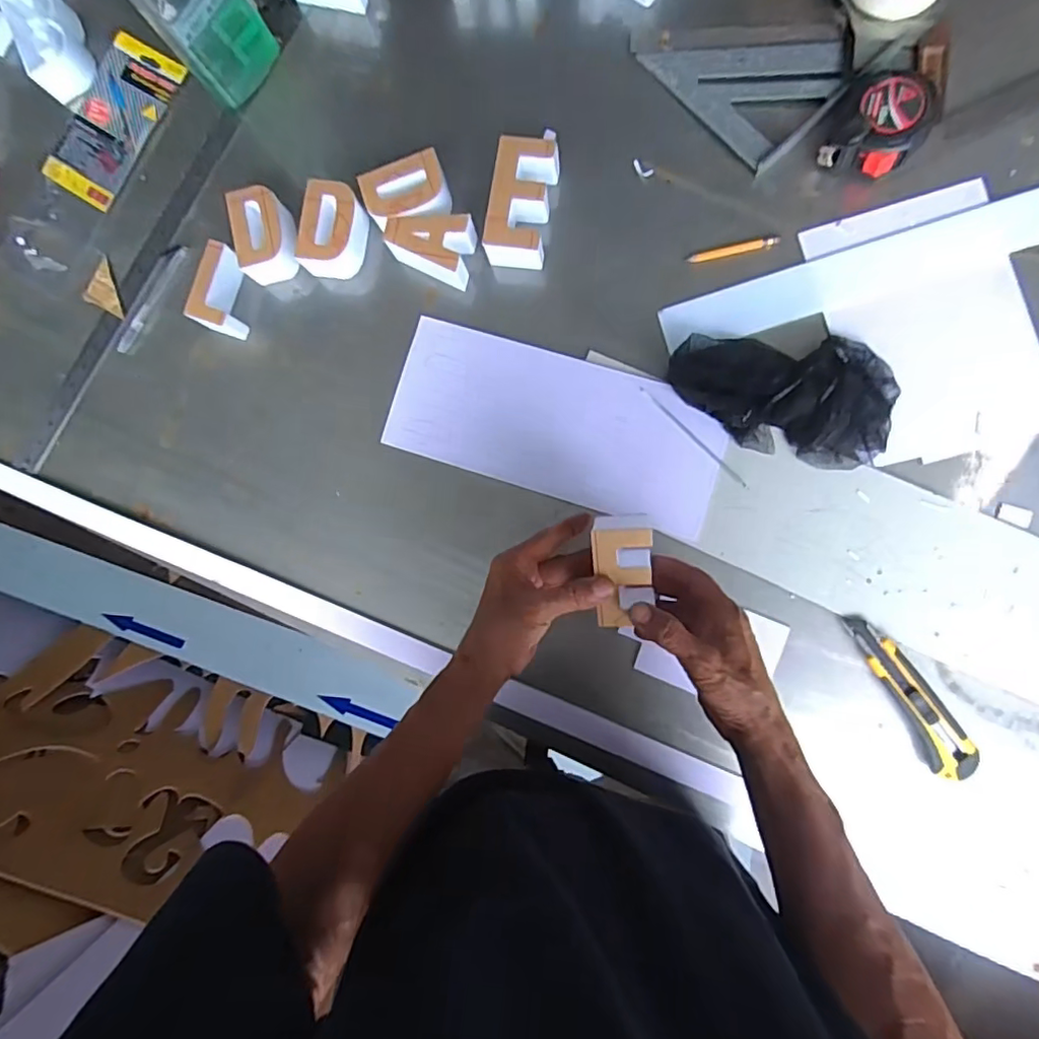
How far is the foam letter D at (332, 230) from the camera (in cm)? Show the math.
Edges: (333, 181), (333, 279)
Real size parallel to the image plane ≈ 10.4 cm
Apparent size = 279 − 181 = 98 px
Focal length ≈ 580 px
Distance = focal length × real size / apparent size = 580 × 10.4 / 98 = 61.6 cm
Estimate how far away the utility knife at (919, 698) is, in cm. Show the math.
Edges: (845, 615), (969, 778)
Real size parallel to the image plane ≈ 18.9 cm
Apparent size = √((969 − 845)² + (778 − 615)²) = 205 px
Distance = focal length × real size / apparent size = 580 × 18.9 / 205 = 53.5 cm
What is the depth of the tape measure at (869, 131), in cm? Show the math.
Edges: (914, 71), (855, 173)
Real size parallel to the image plane ≈ 11.1 cm
Apparent size = √((914 − 855)² + (173 − 71)²) = 118 px
Distance = focal length × real size / apparent size = 580 × 11.1 / 118 = 54.6 cm
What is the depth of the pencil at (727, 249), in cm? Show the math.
Edges: (686, 259), (780, 239)
Real size parallel to the image plane ≈ 9.5 cm
Apparent size = √((780 − 686)² + (259 − 239)²) = 96 px
Distance = focal length × real size / apparent size = 580 × 9.5 / 96 = 57.4 cm
